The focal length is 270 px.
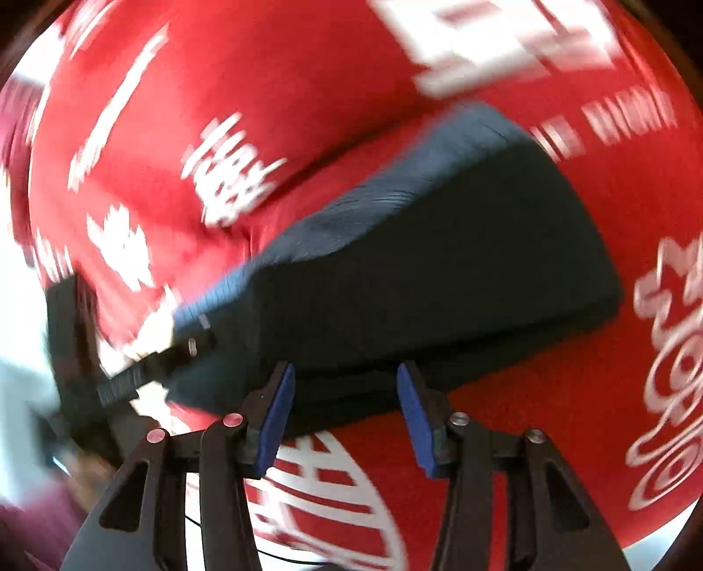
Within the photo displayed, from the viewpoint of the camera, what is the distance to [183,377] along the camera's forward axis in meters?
0.339

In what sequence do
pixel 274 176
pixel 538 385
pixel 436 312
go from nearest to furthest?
pixel 538 385 → pixel 436 312 → pixel 274 176

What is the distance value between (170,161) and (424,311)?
39.5cm

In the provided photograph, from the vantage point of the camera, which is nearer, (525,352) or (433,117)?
(525,352)

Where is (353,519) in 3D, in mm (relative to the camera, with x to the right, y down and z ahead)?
(7, 178, 165)

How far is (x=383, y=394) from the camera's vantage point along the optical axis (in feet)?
0.564

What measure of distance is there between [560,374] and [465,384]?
0.061m

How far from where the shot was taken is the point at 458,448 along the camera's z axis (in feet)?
0.220

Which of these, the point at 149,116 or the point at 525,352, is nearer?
the point at 525,352

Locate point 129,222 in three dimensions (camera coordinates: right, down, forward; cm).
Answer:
(-38.7, -13.8, 35.4)

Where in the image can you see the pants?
(440, 264)

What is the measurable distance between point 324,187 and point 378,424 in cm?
25.8

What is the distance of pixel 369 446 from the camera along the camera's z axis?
0.569 ft

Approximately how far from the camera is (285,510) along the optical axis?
0.667 ft

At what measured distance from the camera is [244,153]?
28.0cm

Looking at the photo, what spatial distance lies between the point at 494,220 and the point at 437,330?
3.23 inches

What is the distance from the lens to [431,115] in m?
0.224

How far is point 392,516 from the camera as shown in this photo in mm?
149

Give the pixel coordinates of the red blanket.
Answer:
(220, 66)
